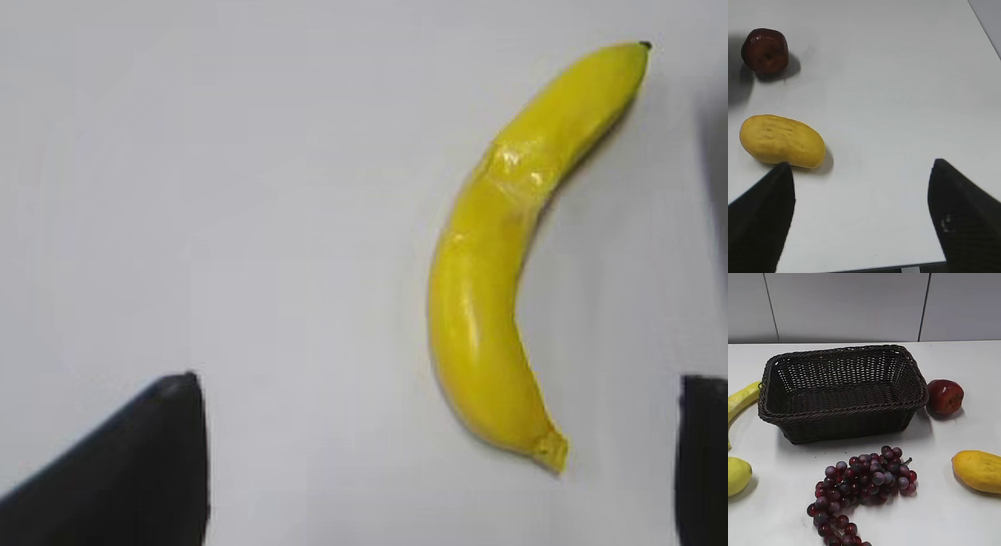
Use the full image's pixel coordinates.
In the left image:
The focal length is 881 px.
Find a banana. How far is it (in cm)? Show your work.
Location: (507, 258)
Edges: (483, 440), (558, 76)
Size in pixels = sqrt((558 - 483)^2 + (440 - 76)^2) = 372 px
Real size: about 15.5 cm
Distance = focal length * real size / size in pixels = 881 * 15.5 / 372 = 36.7 cm
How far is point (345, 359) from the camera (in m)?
0.348
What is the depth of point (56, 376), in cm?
34.2
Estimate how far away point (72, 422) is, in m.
0.336
